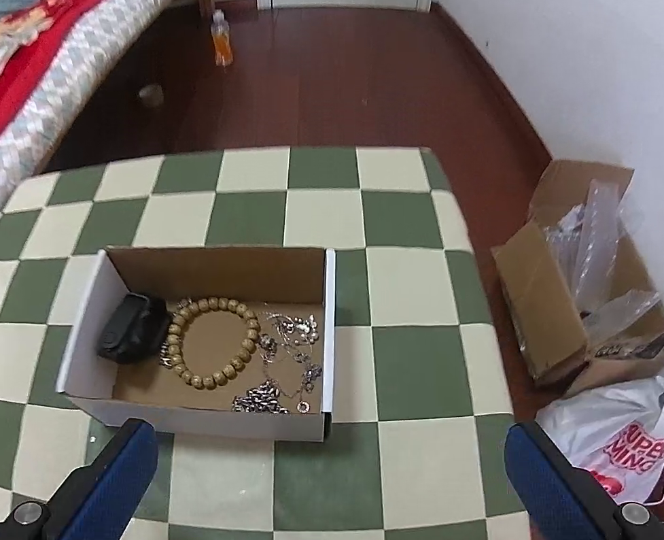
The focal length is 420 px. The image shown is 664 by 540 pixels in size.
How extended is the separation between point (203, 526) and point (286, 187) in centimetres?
33.2

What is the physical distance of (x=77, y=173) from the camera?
458 mm

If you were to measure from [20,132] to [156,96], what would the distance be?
0.907m

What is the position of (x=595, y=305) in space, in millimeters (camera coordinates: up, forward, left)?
(-68, 784, -575)

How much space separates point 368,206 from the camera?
424mm

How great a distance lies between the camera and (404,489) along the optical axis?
0.869 feet

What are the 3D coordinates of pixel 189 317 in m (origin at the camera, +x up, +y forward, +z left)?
(-0.039, 0.337, 0.120)

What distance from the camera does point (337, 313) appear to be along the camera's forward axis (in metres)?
0.349

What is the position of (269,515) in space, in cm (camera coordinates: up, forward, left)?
(-16.9, 25.1, 4.4)

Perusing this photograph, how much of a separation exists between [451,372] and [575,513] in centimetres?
26.2

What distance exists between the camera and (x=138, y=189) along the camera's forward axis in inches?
17.20

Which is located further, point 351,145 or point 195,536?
point 351,145

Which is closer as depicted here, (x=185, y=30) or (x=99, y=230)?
(x=99, y=230)

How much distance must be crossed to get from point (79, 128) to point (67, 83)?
30.29 inches

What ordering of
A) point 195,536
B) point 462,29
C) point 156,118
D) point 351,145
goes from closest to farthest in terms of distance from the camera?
point 195,536 < point 351,145 < point 156,118 < point 462,29

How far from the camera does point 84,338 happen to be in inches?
10.18

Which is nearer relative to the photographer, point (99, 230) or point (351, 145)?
point (99, 230)

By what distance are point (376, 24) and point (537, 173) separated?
3.960ft

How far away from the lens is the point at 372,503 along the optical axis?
258 mm

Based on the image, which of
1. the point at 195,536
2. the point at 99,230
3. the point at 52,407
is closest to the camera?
the point at 195,536

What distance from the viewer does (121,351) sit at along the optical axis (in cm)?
26.9

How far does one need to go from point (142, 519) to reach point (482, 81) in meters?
1.771

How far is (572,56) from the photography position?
2.994ft
